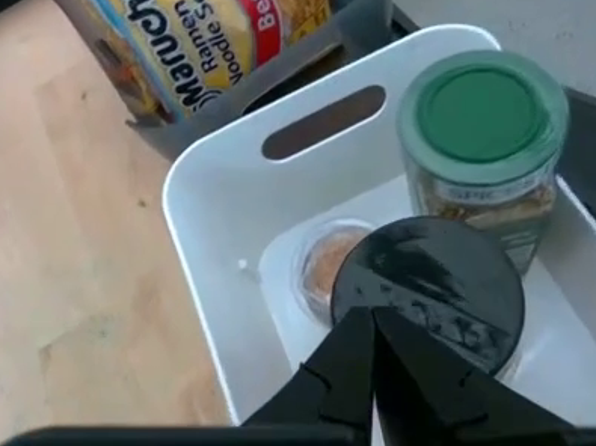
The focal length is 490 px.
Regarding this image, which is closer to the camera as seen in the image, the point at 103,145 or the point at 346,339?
the point at 346,339

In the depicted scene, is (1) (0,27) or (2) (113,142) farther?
(1) (0,27)

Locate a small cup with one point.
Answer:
(323, 264)

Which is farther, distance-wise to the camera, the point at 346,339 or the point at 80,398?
the point at 80,398

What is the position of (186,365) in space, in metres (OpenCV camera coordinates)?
(-0.045, 0.057, 0.197)

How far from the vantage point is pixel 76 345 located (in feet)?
0.690

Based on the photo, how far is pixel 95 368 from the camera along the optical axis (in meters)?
0.205

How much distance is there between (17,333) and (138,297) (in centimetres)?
5.8

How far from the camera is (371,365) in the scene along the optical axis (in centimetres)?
7.5

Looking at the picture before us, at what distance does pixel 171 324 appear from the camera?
0.669 ft

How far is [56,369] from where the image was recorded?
0.209 m

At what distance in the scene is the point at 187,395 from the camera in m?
0.193

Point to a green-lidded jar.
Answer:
(486, 146)

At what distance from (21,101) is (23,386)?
0.144 m

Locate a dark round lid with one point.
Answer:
(442, 288)

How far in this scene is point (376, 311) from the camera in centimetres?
10.2

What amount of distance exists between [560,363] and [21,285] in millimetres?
226

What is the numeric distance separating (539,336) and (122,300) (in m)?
0.167

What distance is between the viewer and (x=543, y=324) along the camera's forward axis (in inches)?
6.69

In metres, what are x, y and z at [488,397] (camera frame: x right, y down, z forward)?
(0.025, 0.023, 0.063)
